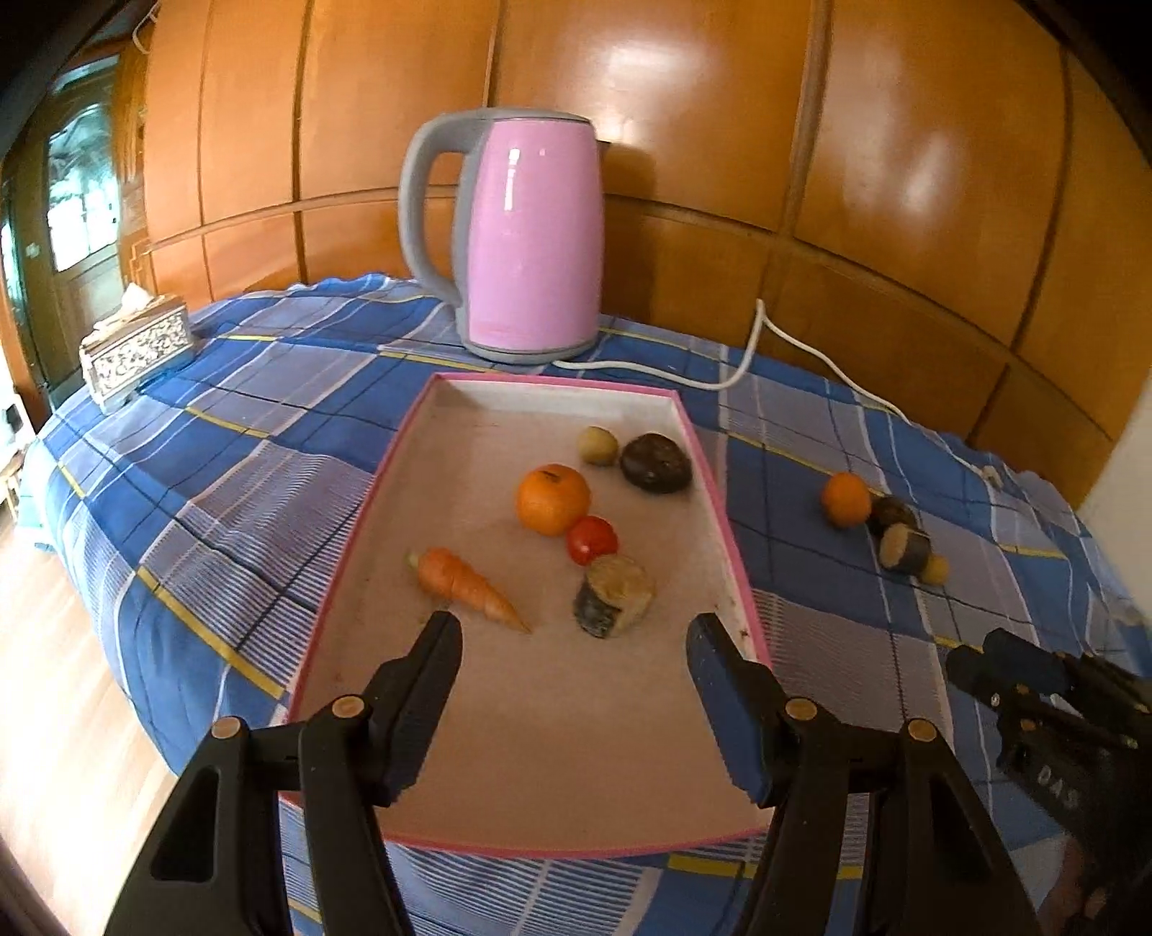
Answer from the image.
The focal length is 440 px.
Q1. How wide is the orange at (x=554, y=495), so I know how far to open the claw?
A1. I'd put it at 3.8 cm.

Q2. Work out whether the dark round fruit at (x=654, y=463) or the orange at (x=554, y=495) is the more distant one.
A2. The dark round fruit is deeper.

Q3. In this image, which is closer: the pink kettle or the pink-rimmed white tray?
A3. That would be the pink-rimmed white tray.

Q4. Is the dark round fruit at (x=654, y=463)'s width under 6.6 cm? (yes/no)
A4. yes

